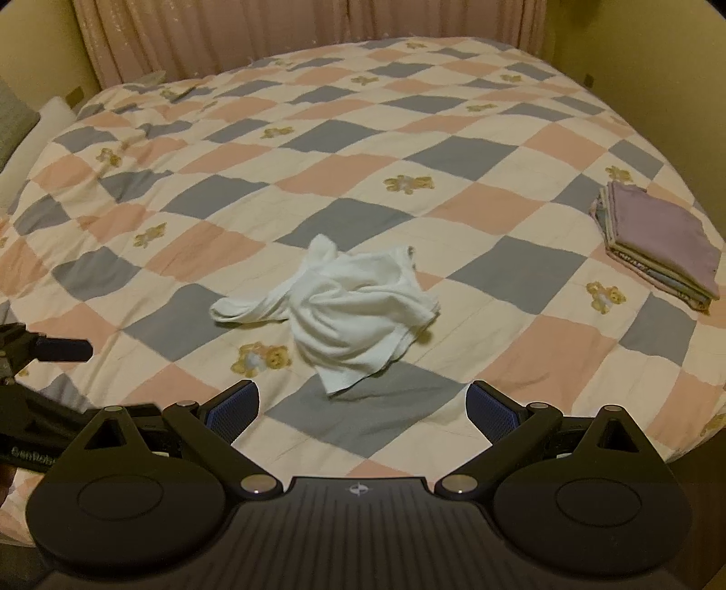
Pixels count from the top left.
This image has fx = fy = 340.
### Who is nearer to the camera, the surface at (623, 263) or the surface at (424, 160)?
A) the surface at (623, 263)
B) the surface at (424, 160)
A

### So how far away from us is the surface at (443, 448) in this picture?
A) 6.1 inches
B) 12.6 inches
B

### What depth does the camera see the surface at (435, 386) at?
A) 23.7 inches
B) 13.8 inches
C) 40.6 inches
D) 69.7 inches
B

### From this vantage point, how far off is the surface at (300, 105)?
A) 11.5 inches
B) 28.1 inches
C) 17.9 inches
B

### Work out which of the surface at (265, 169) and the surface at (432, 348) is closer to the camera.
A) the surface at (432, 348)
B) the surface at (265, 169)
A

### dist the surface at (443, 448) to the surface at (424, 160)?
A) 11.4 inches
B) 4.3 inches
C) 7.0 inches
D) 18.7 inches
D

